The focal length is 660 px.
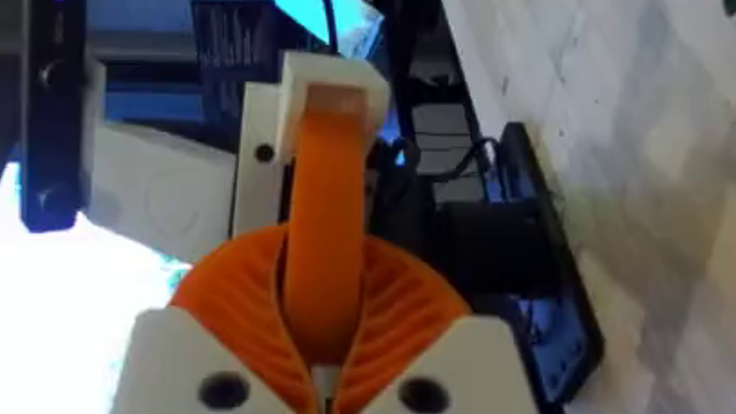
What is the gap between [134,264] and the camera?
2.345 meters

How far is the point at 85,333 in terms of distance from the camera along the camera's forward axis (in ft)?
7.044

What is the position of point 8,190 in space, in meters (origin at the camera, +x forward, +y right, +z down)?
(2.431, -1.387, -0.063)

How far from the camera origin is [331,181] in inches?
5.82

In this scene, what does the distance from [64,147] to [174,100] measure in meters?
2.757

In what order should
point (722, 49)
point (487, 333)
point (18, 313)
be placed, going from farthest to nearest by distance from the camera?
point (18, 313)
point (722, 49)
point (487, 333)

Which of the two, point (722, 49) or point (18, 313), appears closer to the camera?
point (722, 49)

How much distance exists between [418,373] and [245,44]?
1.791m

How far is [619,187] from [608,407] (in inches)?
4.70

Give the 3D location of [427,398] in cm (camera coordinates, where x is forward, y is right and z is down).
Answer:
(12.0, 1.0, 3.4)

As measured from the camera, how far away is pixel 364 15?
1.047m

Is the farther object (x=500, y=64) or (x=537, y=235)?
(x=500, y=64)

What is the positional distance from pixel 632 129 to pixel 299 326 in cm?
27.9

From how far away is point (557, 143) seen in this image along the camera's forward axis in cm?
44.9

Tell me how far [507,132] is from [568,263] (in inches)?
5.27

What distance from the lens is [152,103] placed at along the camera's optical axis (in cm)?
293.6

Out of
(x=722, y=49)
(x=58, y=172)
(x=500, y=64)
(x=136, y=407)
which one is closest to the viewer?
(x=136, y=407)

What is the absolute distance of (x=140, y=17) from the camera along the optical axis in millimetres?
2826

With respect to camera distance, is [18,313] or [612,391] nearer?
[612,391]

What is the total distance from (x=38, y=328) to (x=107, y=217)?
207.1 cm

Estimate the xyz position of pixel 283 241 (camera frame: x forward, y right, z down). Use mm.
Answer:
(150, -20, 8)

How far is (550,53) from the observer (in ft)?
1.524

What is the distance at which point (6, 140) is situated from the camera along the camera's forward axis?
103.70 inches
